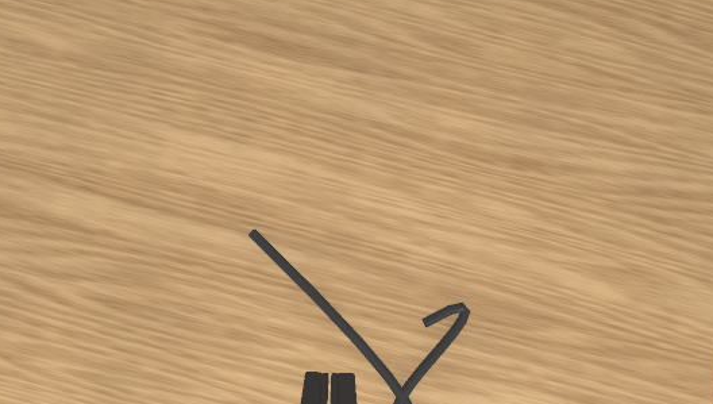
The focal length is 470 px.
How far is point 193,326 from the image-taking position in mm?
248

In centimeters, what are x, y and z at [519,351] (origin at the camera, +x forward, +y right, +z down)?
(25.3, 8.8, 8.2)

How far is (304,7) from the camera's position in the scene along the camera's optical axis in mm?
310

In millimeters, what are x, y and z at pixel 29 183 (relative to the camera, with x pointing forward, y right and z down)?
(267, -187, -10)

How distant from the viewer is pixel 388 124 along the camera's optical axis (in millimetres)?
289

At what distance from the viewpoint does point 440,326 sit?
255 millimetres

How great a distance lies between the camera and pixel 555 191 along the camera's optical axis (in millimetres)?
282

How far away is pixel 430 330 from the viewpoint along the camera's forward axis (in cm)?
25.4

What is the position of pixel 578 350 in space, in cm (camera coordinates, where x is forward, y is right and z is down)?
(25.5, 12.1, 8.1)

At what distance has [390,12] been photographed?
0.312m

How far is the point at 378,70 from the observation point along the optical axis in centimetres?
30.0

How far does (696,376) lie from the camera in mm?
254
